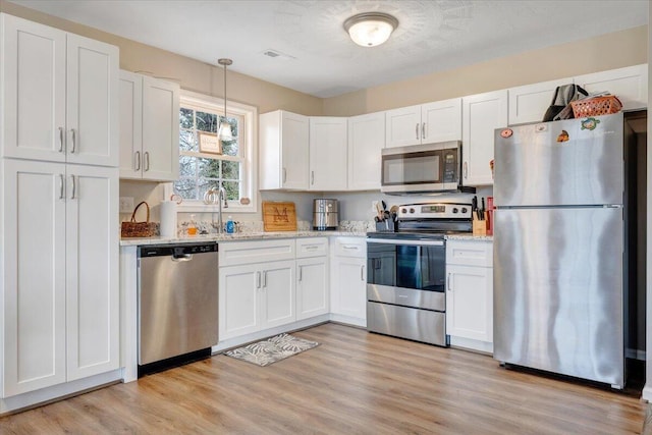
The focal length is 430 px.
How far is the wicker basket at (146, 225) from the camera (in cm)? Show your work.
Endpoints: (120, 224), (159, 224)
Physical span ≈ 29.6 cm
Apparent span = 159 - 120 = 39 px
Distance = focal length * physical span / apparent span = 430 * 29.6 / 39 = 326.4 cm
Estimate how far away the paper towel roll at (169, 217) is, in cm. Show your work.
Endpoints: (168, 200), (168, 238)
Physical span ≈ 29.8 cm
Apparent span = 238 - 200 = 38 px
Distance = focal length * physical span / apparent span = 430 * 29.8 / 38 = 337.2 cm
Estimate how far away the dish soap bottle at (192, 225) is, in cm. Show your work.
Endpoints: (192, 213), (192, 236)
Physical span ≈ 19.0 cm
Apparent span = 236 - 213 = 23 px
Distance = focal length * physical span / apparent span = 430 * 19.0 / 23 = 355.2 cm
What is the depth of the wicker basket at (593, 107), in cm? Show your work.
Endpoints: (572, 109), (621, 102)
Physical span ≈ 32.4 cm
Apparent span = sqrt((621 - 572)^2 + (109 - 102)^2) = 49 px
Distance = focal length * physical span / apparent span = 430 * 32.4 / 49 = 284.3 cm
